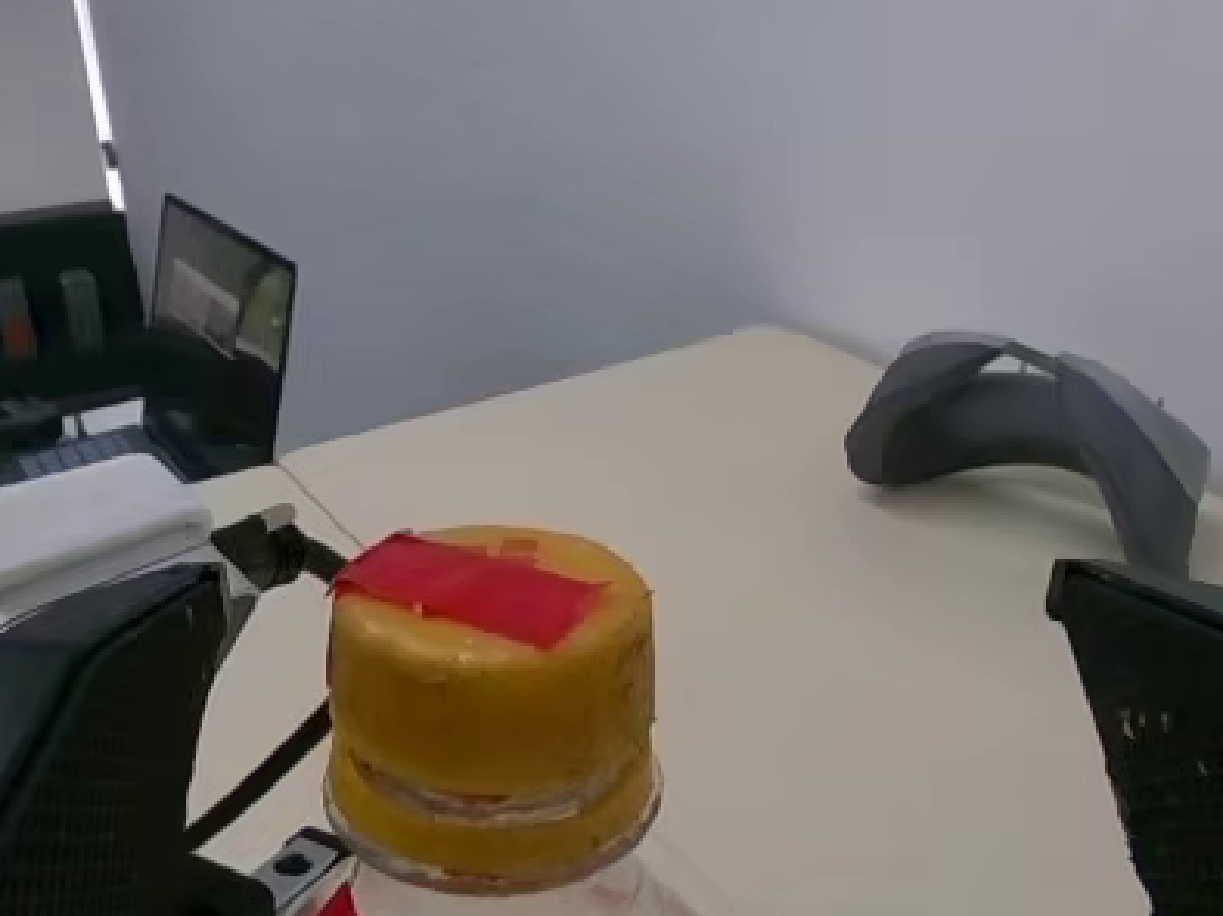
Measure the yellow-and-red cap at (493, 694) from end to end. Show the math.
Real size ≈ 3.1 cm
Edge pixels: (493, 526), (493, 892)
Size in pixels = 892 - 526 = 366 px
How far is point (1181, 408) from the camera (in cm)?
64.4
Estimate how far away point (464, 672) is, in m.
0.09
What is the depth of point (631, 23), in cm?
91.3
